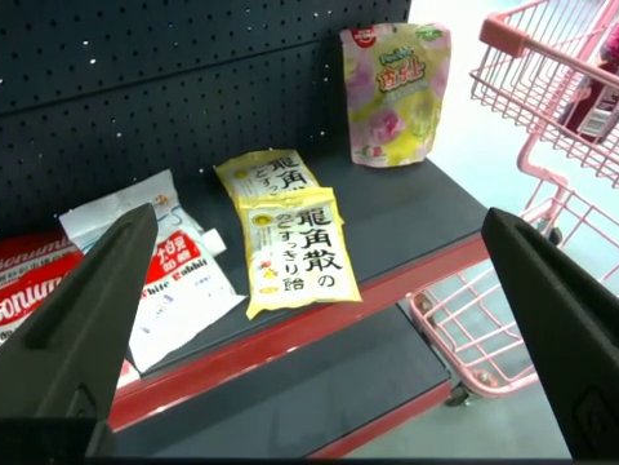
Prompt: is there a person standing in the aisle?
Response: no, nobody's in view

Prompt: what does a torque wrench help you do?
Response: it lets you tighten a bolt or nut to a specific torque.

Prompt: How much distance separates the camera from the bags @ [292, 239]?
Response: ~539 mm

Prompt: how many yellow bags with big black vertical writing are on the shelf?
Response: there are two of them, one partly on top of the other.

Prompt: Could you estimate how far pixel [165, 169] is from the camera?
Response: ~626 mm

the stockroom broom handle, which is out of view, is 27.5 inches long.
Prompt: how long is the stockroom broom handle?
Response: it's 27.5 inches long.

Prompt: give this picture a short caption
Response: candy bags on a dark store shelf

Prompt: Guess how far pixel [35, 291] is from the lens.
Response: ~447 mm

